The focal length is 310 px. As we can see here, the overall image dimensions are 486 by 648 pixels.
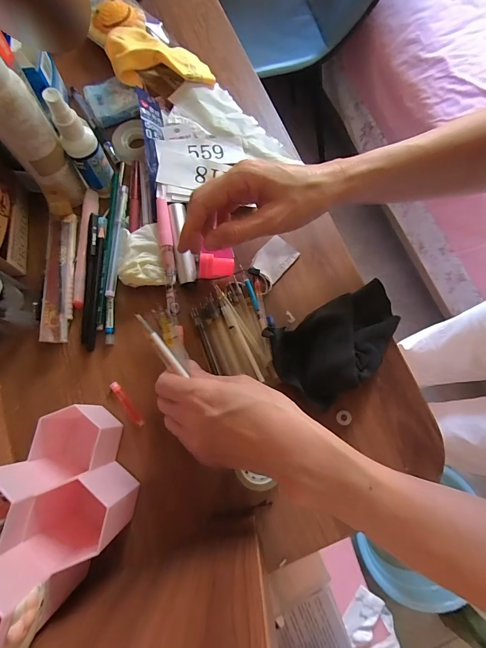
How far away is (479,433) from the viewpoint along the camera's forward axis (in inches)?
21.54

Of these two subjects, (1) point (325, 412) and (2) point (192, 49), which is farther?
(2) point (192, 49)

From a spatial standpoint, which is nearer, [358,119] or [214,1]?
[214,1]

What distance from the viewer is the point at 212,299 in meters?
0.341

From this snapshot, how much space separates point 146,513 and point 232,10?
1.329 metres

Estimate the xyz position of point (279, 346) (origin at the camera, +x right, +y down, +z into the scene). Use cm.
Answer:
(3.6, 2.2, 31.0)

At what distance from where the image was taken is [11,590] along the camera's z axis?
188 mm

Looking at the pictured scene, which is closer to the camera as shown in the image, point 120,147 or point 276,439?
point 276,439

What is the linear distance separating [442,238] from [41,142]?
101.2 centimetres

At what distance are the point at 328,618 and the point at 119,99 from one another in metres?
0.884

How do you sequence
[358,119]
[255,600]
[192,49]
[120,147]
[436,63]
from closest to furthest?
[255,600]
[120,147]
[192,49]
[436,63]
[358,119]

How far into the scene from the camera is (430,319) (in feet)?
3.960

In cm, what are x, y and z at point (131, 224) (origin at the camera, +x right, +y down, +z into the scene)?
(-13.1, -11.6, 36.6)

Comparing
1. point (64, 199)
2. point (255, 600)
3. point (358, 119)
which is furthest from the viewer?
point (358, 119)

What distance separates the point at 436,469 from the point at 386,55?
115.2 cm

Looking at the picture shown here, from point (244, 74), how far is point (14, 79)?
310 mm

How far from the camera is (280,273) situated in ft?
1.155

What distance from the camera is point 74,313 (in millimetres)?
340

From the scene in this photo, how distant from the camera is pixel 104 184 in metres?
0.363

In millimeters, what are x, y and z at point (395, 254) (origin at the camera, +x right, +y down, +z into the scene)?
(605, -274, 1234)

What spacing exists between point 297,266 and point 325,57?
1046mm

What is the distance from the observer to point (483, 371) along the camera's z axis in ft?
1.950

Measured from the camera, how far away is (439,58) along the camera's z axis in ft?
2.882
